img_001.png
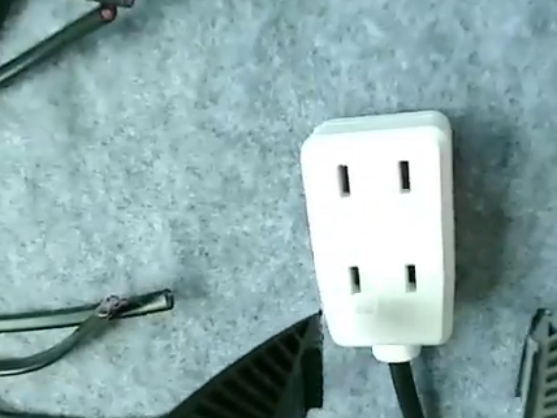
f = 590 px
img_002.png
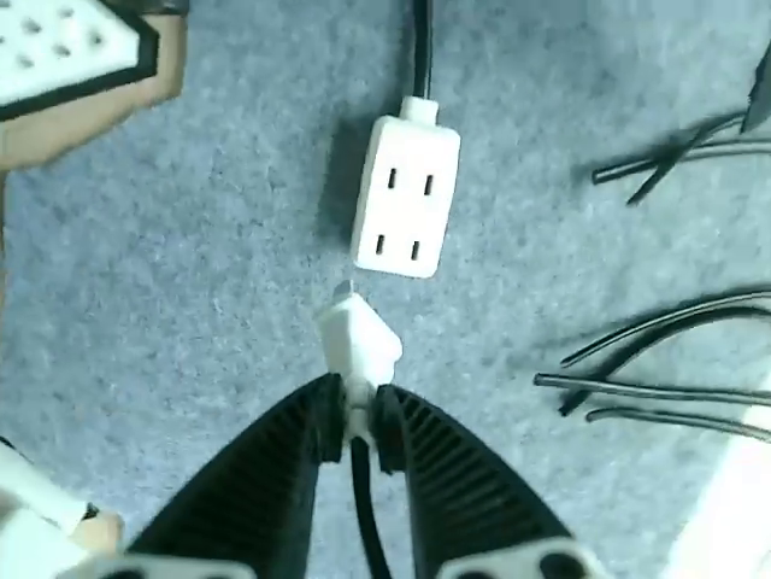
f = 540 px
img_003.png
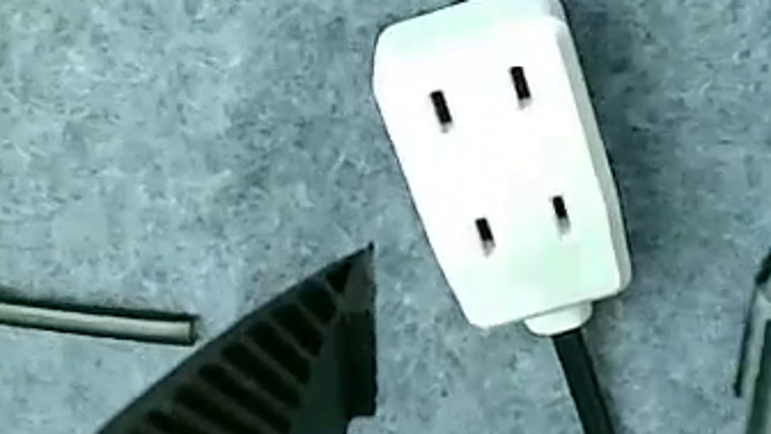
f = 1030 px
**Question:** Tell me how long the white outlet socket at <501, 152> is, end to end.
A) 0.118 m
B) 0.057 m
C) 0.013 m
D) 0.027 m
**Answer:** B) 0.057 m

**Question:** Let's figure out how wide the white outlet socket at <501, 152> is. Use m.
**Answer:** 0.029 m

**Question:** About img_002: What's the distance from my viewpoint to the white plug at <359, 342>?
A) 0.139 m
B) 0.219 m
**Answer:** A) 0.139 m

